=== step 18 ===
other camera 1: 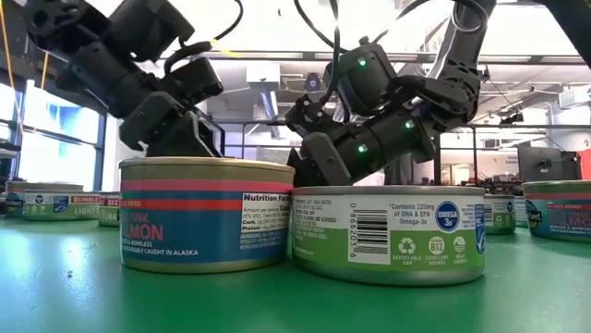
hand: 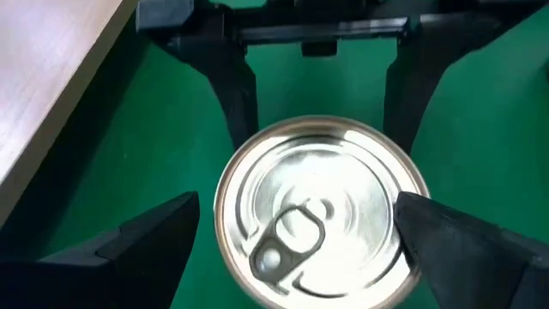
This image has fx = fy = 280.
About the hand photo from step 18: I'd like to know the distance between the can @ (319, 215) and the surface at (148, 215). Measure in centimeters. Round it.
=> 6 cm
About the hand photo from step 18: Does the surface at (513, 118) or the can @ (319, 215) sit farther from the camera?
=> the surface at (513, 118)
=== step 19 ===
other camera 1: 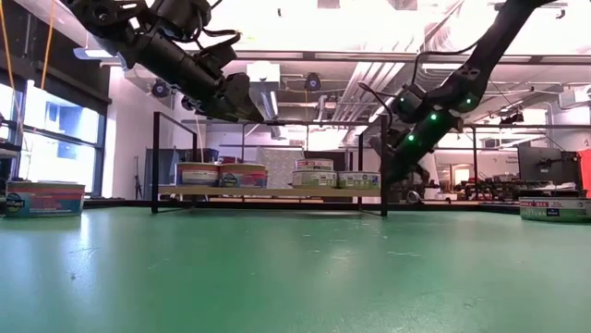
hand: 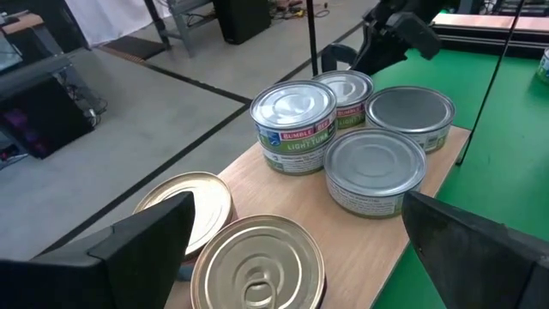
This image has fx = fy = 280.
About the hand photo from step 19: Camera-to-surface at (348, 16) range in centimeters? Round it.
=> 317 cm
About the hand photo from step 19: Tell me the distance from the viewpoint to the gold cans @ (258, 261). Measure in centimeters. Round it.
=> 19 cm
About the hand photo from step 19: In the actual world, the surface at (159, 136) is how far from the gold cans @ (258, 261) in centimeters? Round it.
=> 206 cm
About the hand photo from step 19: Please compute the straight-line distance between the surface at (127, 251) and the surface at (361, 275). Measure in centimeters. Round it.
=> 18 cm
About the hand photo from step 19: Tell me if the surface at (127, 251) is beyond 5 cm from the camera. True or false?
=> true
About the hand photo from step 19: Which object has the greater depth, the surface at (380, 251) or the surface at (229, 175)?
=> the surface at (229, 175)
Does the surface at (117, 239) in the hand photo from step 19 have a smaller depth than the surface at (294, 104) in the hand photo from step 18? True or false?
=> true
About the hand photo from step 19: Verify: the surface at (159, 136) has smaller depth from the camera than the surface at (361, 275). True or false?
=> false
